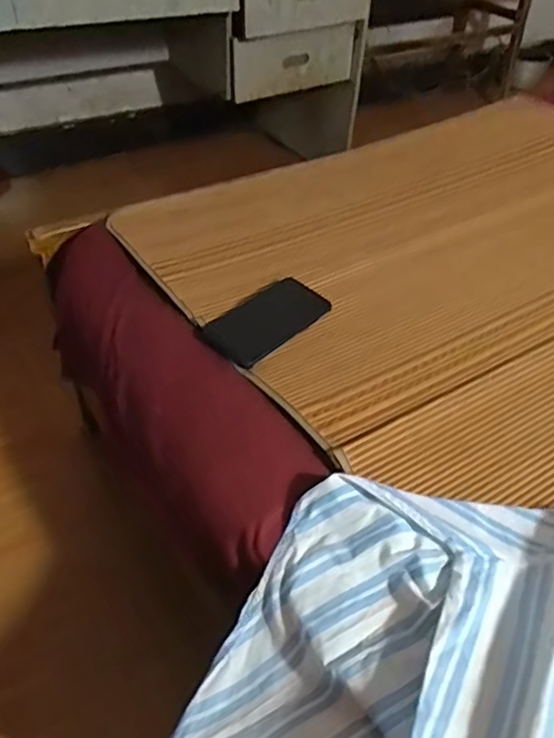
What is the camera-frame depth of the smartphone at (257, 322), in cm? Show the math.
Edges: (217, 352), (310, 288)
Real size parallel to the image plane: about 13.9 cm
Size in pixels = sqrt((310 - 217)^2 + (352 - 288)^2) = 113 px
Focal length: about 590 px
Depth = focal length * real size / size in pixels = 590 * 13.9 / 113 = 72.6 cm
